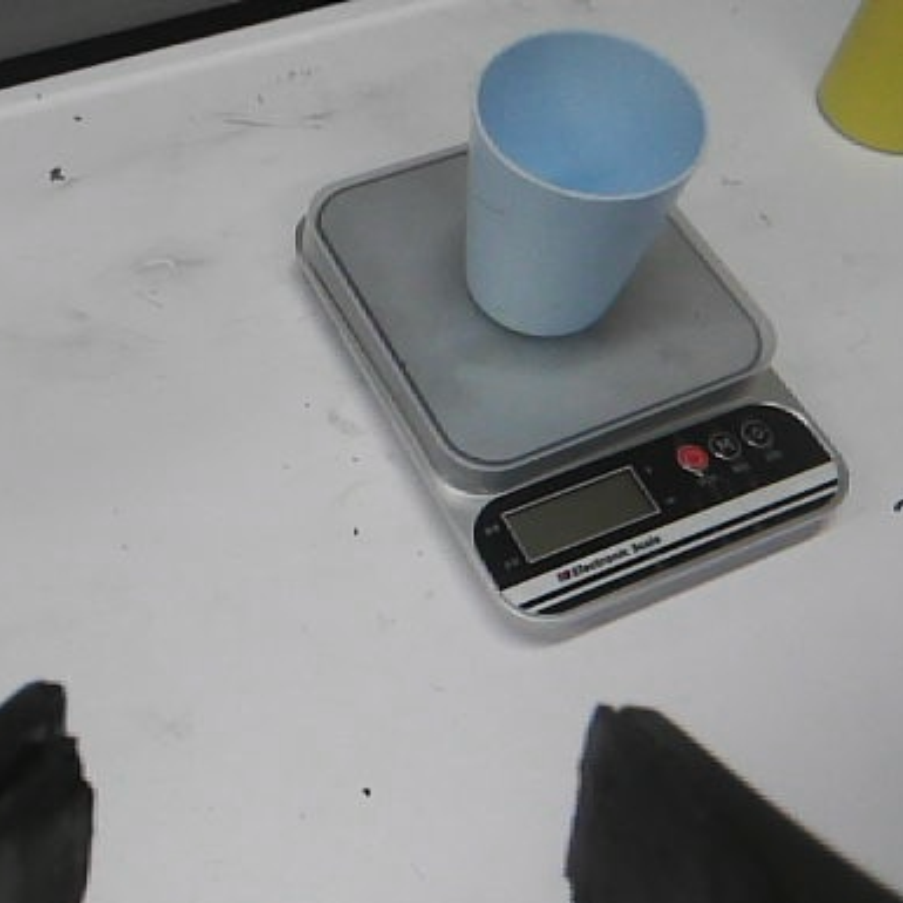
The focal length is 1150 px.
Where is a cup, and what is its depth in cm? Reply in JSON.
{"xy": [585, 139], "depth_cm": 40.2}
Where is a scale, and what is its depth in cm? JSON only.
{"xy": [618, 463], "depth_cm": 41.7}
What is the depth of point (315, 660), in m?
0.393
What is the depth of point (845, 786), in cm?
38.4
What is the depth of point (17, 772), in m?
0.098
